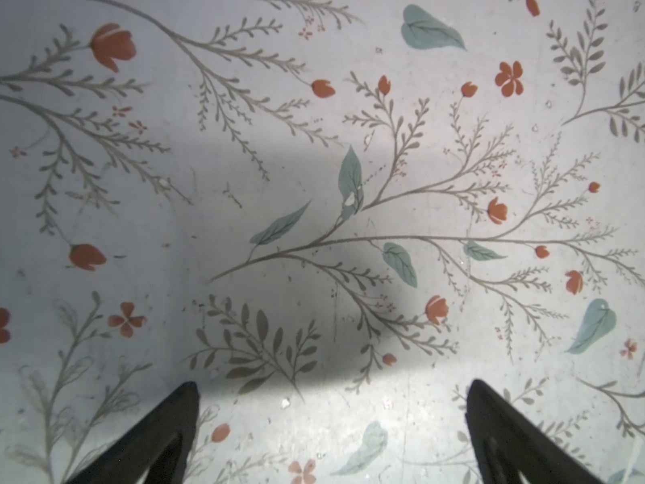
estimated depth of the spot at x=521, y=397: 13 cm.
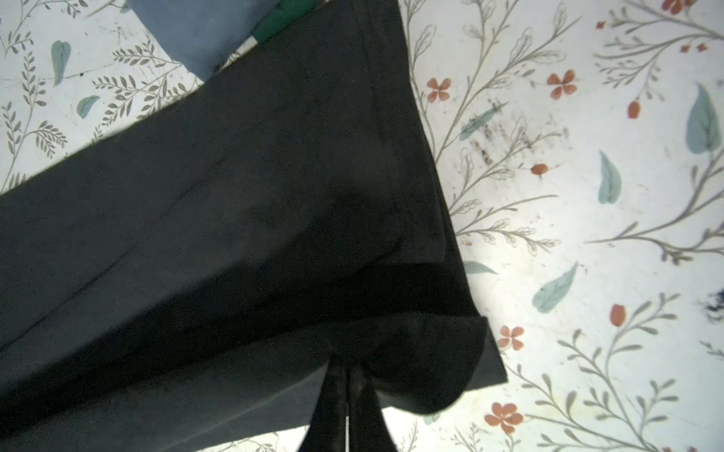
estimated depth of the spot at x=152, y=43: 18 cm.
